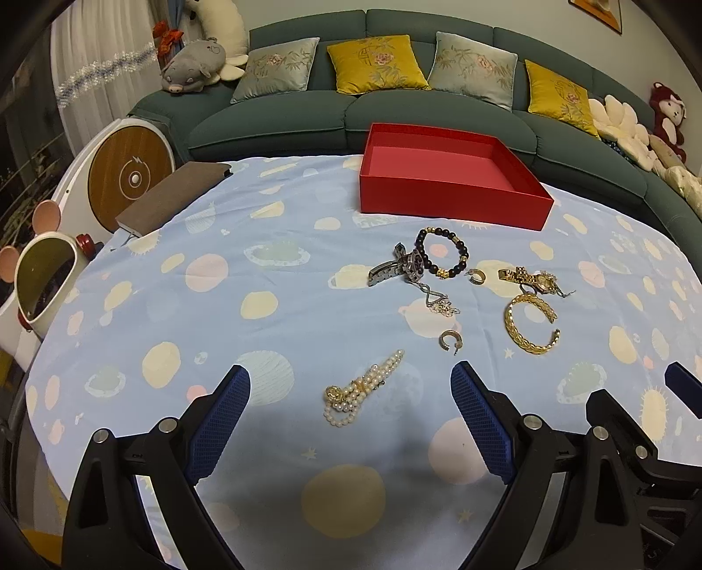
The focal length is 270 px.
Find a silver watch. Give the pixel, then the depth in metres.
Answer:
[397, 267], 0.247 metres

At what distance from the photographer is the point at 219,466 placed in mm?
142

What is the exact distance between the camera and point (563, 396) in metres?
0.159

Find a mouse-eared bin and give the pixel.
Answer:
(44, 276)

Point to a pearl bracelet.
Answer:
(363, 387)

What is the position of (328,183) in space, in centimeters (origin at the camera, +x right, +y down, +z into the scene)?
(-3.4, -15.7, 36.2)

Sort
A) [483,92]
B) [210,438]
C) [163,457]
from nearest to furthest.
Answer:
[163,457] < [210,438] < [483,92]

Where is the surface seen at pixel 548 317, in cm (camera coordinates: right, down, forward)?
(18.5, 2.2, 20.7)

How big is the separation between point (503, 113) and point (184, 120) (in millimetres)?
1360

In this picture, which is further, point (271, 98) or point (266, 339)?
point (271, 98)

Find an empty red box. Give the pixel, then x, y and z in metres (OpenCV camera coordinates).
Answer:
[452, 175], at (0.156, -0.188, 0.377)

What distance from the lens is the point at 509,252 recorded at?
0.864ft

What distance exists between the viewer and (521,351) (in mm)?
190

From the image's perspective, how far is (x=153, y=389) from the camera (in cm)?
17.6

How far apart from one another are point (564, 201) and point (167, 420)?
1.791ft

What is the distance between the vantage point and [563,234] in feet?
0.941

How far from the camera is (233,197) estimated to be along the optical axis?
355mm

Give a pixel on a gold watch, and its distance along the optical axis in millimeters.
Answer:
(532,278), 235 millimeters

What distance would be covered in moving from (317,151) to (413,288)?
2.906 ft

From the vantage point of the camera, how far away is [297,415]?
0.168 meters

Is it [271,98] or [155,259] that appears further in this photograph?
[271,98]

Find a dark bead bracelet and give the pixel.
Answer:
(443, 254)

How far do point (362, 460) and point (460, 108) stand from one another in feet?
3.555
